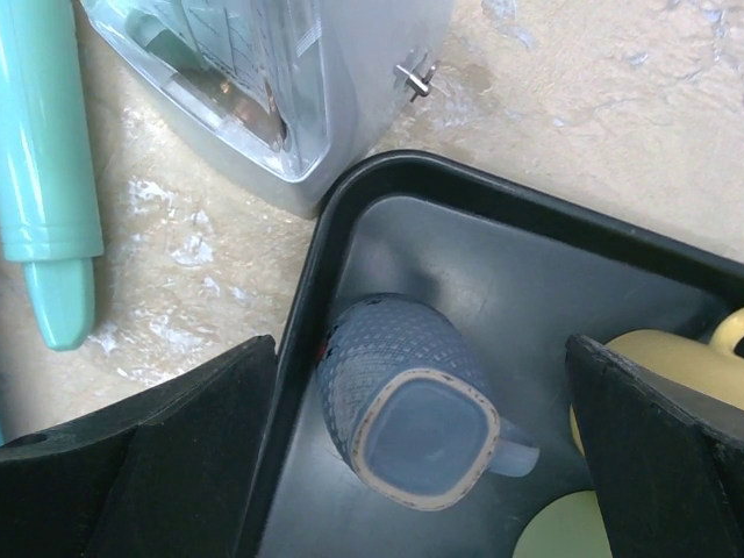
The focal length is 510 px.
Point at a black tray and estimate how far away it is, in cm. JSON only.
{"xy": [539, 272], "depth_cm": 24.7}
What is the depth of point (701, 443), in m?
0.076
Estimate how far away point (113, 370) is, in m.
0.218
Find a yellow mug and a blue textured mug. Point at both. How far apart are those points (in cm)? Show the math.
Yellow mug: at (696, 365), depth ~ 20.9 cm
Blue textured mug: at (420, 430), depth ~ 15.4 cm
Offset in the image plane ~ 11.5 cm
Depth offset = 20.9 - 15.4 = 5.5 cm
Distance = sqrt(offset in the image plane**2 + depth offset**2) = sqrt(11.5**2 + 5.5**2) = 12.7 cm
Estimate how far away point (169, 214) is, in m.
0.215
